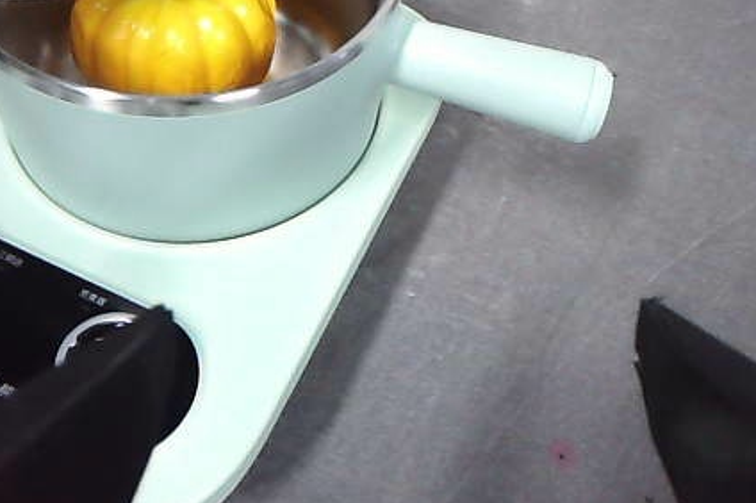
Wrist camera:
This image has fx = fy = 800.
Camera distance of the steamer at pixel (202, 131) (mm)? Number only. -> 249
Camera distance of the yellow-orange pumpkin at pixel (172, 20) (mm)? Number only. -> 300
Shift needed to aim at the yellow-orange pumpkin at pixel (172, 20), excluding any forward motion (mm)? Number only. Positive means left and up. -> [87, 4]
